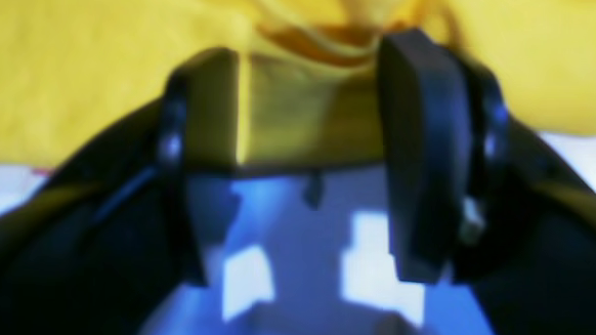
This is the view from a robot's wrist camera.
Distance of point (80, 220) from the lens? 0.075 meters
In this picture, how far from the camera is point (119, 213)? 0.082 meters
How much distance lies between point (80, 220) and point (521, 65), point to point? 0.090 meters
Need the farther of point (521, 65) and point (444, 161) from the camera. point (521, 65)
